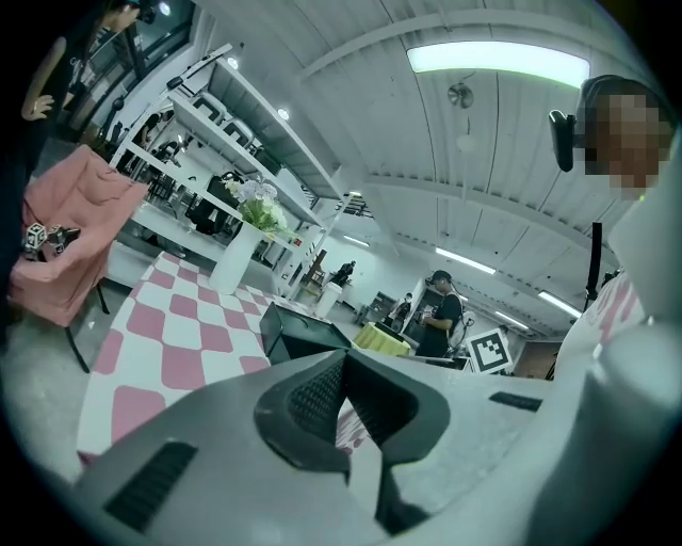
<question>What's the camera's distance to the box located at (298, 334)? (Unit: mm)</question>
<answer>approx. 368mm</answer>
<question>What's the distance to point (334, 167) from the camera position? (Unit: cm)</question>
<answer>approx. 289.9cm</answer>
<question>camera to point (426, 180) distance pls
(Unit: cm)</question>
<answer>approx. 209.9cm</answer>
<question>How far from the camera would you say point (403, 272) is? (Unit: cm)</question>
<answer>approx. 458.2cm</answer>
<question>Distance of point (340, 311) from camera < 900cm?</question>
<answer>yes</answer>
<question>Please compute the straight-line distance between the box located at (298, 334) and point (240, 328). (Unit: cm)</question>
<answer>approx. 15.2cm</answer>
